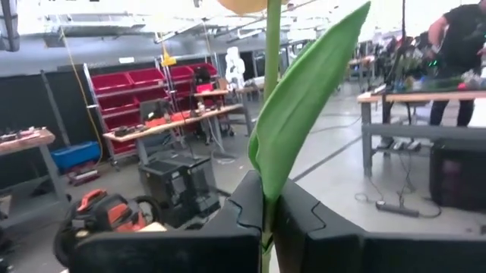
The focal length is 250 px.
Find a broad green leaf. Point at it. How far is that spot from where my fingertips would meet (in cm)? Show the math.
Where the fingertips would meet: at (268, 179), depth ≈ 10.9 cm
Broad green leaf: at (304, 89), depth ≈ 7.1 cm
Ahead = object depth - fingertip depth = 7.1 - 10.9 = -3.8 cm
Right of the fingertips ≈ 0.7 cm
Down from the fingertips ≈ -3.2 cm
Total distance = √(ahead² + right² + down²) = √((-3.8)² + 0.7² + (-3.2)²) = 5.0 cm
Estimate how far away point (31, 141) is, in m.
2.036
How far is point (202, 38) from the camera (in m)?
5.198
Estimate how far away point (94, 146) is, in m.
3.935
